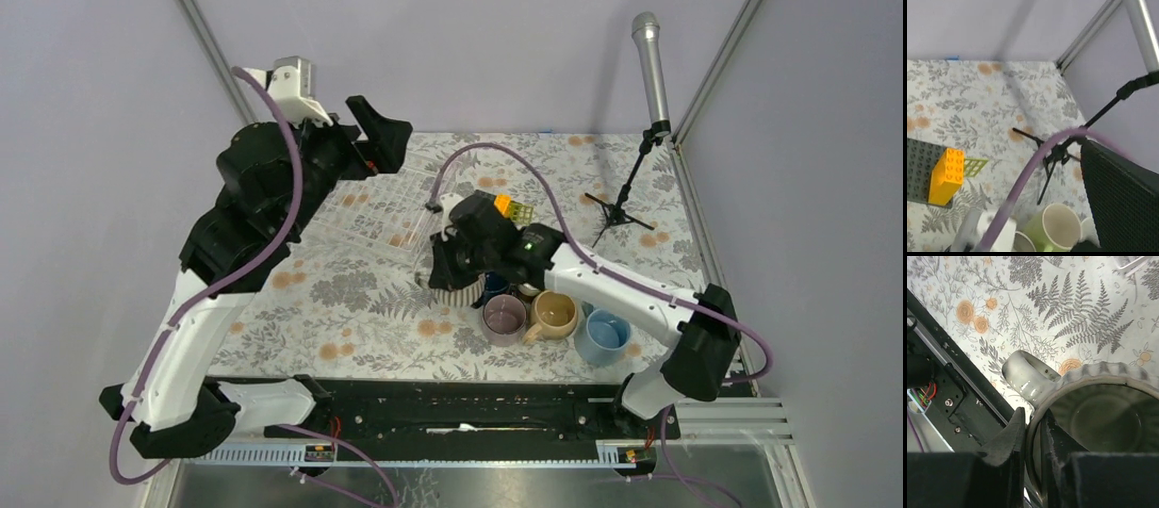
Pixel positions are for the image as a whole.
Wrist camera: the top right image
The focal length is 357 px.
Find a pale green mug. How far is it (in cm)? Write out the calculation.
Position in the image: (1054, 227)
Opposite edges: (1034, 244), (1077, 215)
Size in pixels = sqrt((1077 - 1034)^2 + (244 - 215)^2) = 52 px
Real size: about 9.4 cm
Depth = focal length * real size / size in pixels = 357 * 9.4 / 52 = 64.5 cm
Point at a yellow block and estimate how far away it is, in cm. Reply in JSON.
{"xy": [946, 175], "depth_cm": 58.7}
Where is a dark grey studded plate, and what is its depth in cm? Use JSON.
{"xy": [910, 165], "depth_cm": 68.2}
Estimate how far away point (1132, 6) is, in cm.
57.9
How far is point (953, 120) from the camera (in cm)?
79.9
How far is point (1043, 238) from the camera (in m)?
0.60
